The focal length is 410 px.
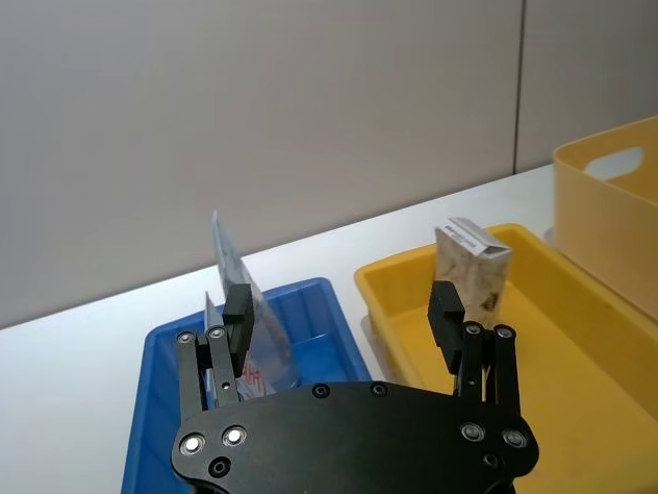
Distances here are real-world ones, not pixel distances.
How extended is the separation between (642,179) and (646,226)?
190mm

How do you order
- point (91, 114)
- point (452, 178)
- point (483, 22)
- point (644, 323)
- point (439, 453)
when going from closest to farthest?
point (439, 453) < point (644, 323) < point (91, 114) < point (483, 22) < point (452, 178)

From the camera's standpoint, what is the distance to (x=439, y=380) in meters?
0.368

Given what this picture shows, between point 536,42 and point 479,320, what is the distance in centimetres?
45.2

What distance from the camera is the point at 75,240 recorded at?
0.484m

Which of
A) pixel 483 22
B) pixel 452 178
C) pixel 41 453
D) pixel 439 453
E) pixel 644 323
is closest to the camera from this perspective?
pixel 439 453

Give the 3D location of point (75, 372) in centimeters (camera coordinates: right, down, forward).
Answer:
(-28.5, 14.1, 45.5)

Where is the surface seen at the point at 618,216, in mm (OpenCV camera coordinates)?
(270, -29, 379)

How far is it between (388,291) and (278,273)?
0.612 feet

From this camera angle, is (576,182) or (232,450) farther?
(576,182)

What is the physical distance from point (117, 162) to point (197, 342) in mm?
384

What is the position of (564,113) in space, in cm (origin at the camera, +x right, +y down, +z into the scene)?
(38.9, -22.1, 67.3)

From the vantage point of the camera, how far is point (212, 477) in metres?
0.103

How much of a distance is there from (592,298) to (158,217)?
47.4 centimetres

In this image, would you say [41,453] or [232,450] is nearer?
[232,450]

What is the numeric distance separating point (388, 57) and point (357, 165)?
14.3cm

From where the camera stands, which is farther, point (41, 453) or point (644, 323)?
point (41, 453)

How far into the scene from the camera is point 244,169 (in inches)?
20.52

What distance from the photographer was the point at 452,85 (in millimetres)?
573

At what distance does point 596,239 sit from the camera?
1.385ft

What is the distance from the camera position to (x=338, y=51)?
0.495 meters

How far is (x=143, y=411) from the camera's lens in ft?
1.072

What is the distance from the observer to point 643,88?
710mm
